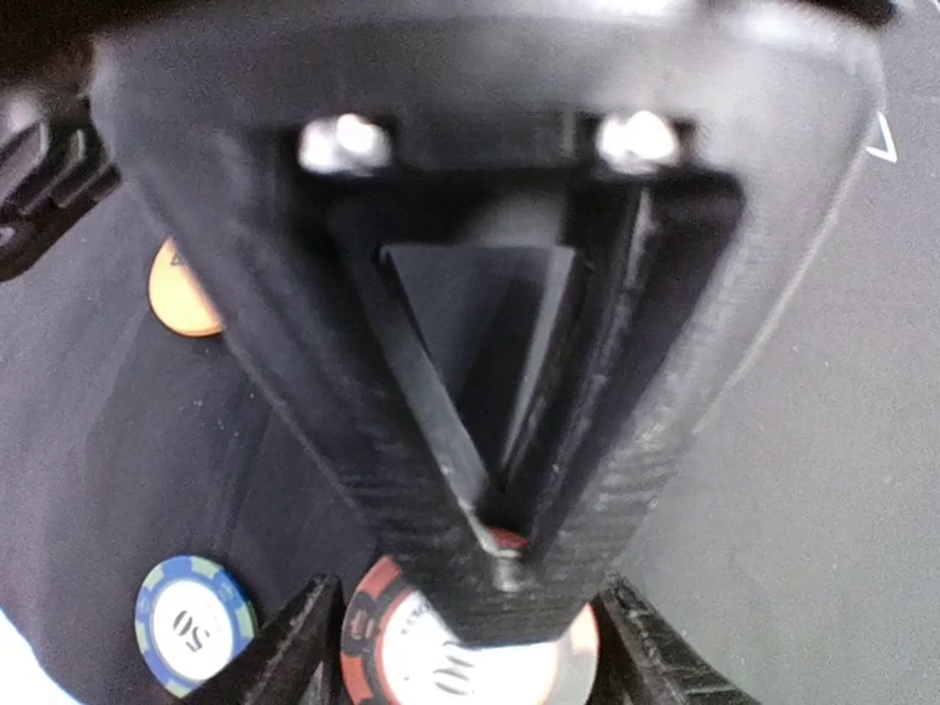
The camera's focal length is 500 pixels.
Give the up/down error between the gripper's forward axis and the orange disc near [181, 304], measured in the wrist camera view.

A correction of 1.6 inches up.

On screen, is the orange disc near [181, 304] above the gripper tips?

Yes.

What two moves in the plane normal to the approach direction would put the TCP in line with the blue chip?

Approximately 2.7 inches left and 0.7 inches down.

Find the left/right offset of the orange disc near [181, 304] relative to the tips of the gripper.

Just about 3.4 inches left.

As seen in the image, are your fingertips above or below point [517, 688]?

In the image, the fingertips are above point [517, 688].

